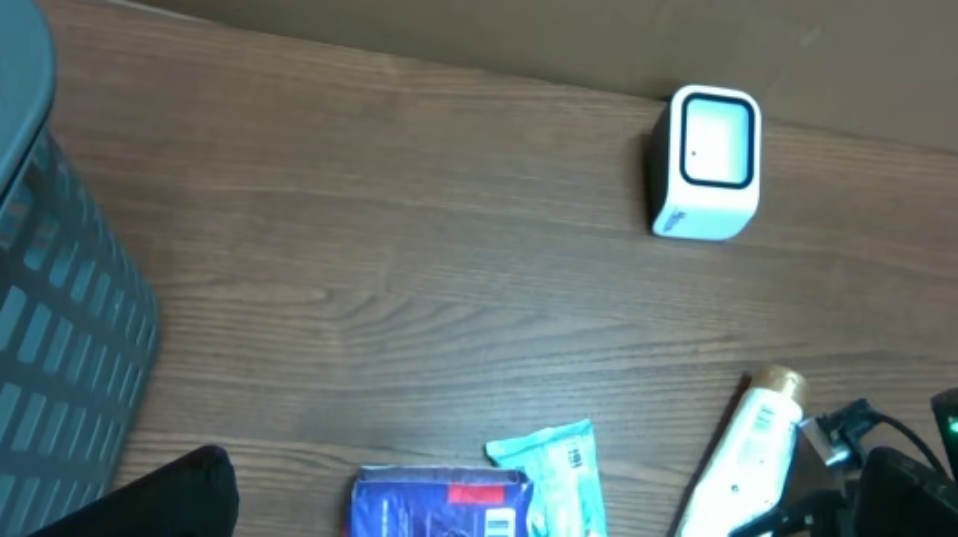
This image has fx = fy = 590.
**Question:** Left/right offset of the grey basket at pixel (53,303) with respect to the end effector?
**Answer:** Left: 23.6 cm

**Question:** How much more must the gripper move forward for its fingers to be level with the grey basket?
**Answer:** 17.8 cm

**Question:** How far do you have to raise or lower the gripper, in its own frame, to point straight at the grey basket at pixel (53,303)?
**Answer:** Down: 6.7 cm

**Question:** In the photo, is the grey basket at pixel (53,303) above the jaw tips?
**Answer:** Yes

